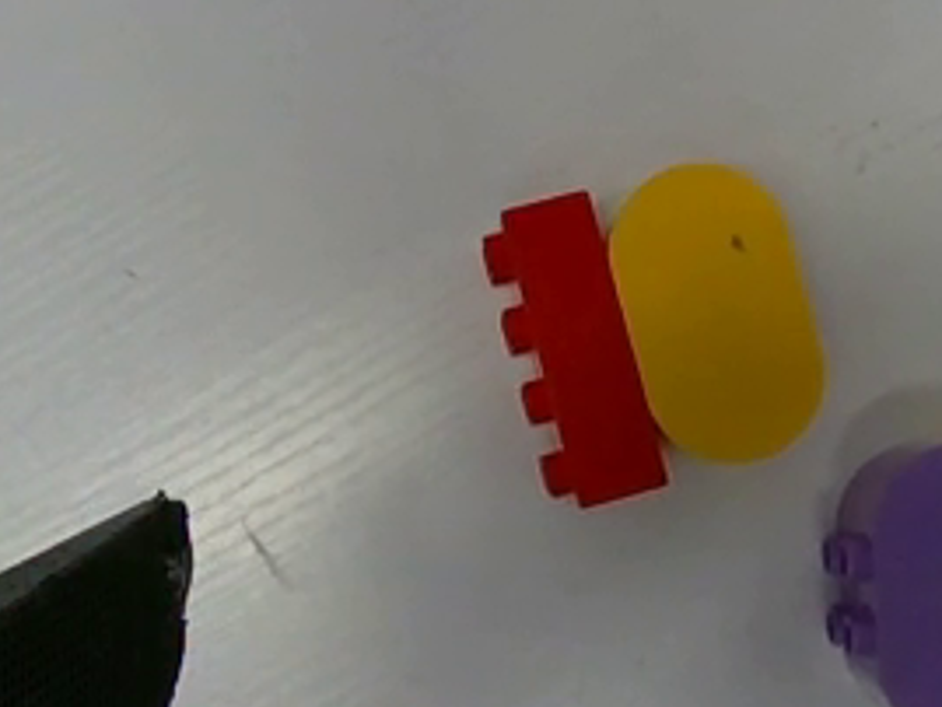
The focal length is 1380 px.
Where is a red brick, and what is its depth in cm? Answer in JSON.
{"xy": [576, 348], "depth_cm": 28.3}
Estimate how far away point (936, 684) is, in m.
0.287
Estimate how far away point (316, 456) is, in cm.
30.6
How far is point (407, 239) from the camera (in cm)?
31.0
